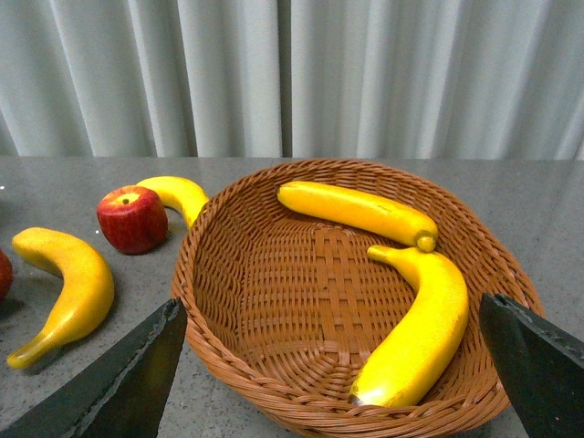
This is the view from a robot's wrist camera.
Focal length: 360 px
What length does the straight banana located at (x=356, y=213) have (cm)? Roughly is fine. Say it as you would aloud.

Eighteen centimetres.

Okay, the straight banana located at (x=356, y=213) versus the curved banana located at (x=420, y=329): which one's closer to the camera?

The curved banana.

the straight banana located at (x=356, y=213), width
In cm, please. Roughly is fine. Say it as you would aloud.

Four centimetres.

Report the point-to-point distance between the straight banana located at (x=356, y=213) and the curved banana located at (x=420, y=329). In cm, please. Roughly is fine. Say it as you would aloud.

Seventeen centimetres.

